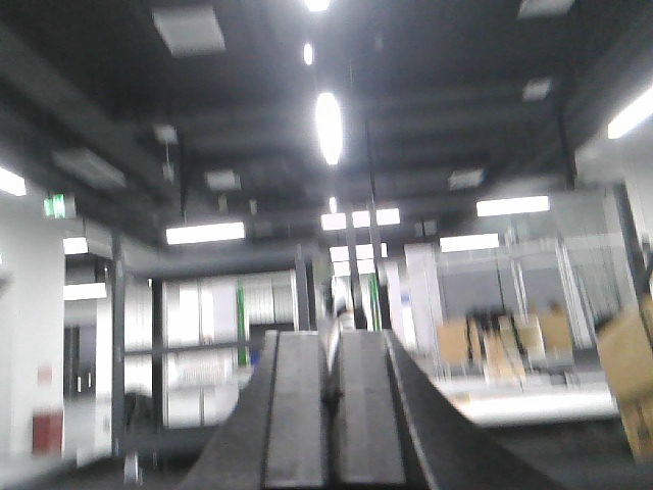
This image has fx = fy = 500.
range to the surface at [350, 418] (m)	0.087
the surface at [387, 436] depth estimate (m)	0.083
depth to the surface at [213, 459] (m)	0.076
